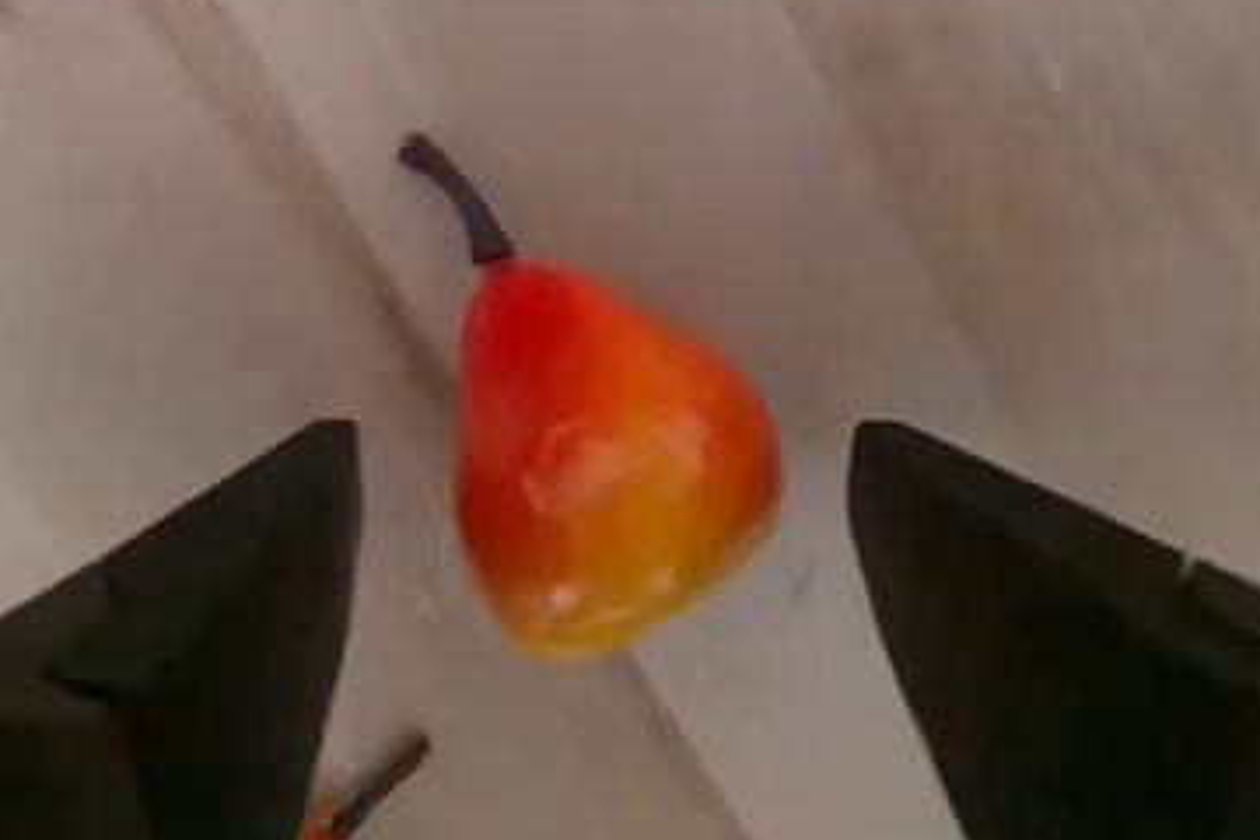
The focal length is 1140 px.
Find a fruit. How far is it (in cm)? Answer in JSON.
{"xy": [621, 460], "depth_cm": 9.0}
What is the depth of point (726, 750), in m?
0.123
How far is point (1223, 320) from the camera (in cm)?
11.3
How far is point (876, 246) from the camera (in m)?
0.111
